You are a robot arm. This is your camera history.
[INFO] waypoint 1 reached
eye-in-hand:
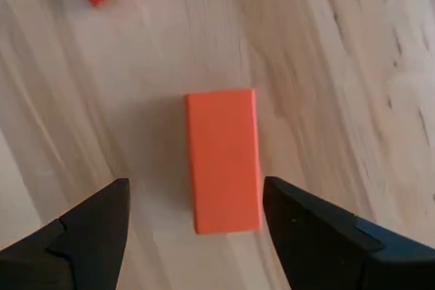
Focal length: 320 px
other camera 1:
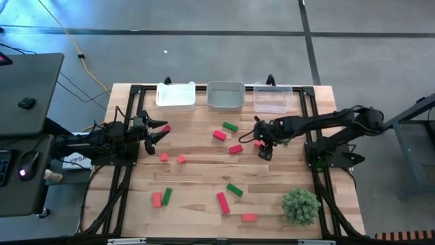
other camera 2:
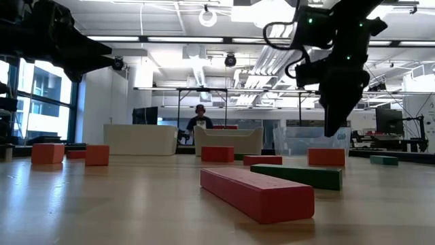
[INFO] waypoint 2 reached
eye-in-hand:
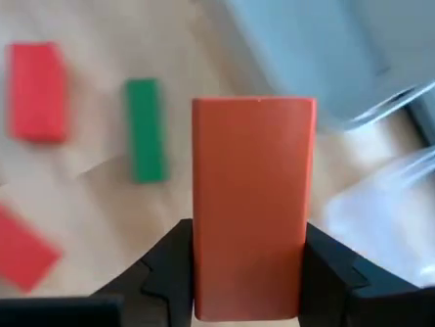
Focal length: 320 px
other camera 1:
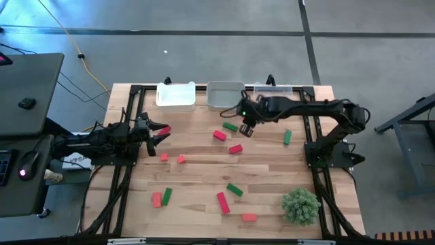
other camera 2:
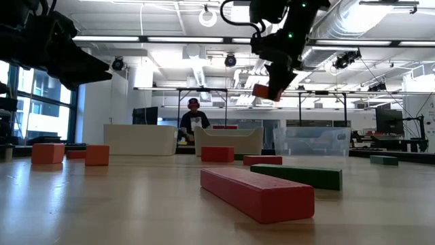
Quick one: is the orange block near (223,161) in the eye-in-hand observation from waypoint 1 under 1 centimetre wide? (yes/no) No.
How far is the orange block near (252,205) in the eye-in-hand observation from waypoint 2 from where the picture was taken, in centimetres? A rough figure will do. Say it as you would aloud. Eight centimetres.
